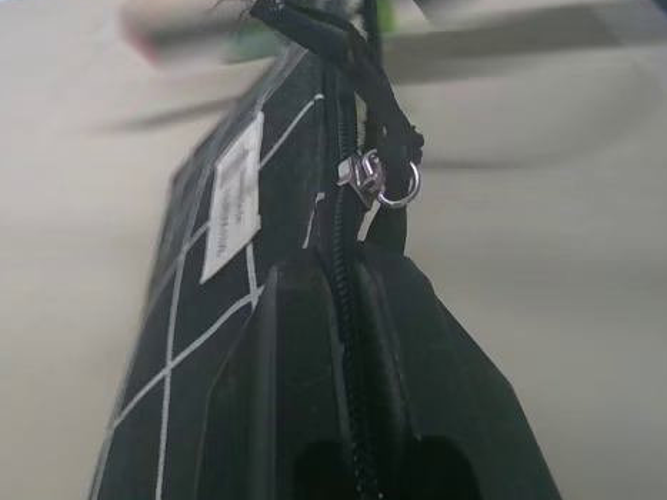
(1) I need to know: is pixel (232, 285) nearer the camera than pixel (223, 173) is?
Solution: Yes
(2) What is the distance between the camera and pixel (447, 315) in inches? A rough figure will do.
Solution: Roughly 3 inches
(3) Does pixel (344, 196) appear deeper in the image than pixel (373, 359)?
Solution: Yes
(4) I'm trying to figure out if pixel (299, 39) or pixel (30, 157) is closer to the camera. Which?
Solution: Pixel (299, 39)
